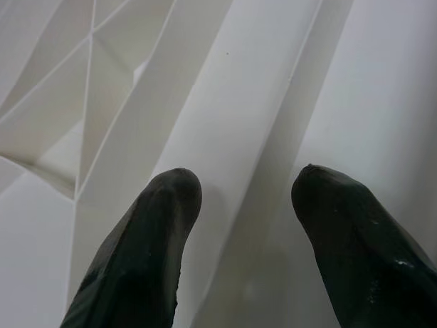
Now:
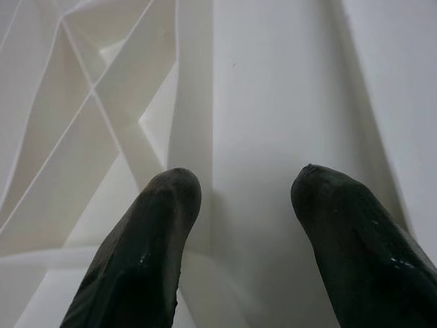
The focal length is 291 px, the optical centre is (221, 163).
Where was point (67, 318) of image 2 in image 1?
on the gripper
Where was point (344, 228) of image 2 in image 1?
on the gripper
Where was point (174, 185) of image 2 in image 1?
on the gripper
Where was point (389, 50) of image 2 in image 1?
out of view
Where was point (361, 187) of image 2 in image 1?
on the gripper
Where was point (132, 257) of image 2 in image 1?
on the gripper
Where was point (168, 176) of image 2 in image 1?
on the gripper
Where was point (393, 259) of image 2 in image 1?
on the gripper
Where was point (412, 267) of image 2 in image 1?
on the gripper
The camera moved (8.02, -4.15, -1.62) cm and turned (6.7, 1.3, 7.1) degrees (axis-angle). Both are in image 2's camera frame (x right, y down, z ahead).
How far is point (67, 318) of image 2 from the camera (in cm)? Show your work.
In image 1: it moves with the camera, so can't triangulate
Depth ≈ 5.8 cm
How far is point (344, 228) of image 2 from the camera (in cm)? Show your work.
In image 1: it moves with the camera, so can't triangulate
Depth ≈ 6.9 cm
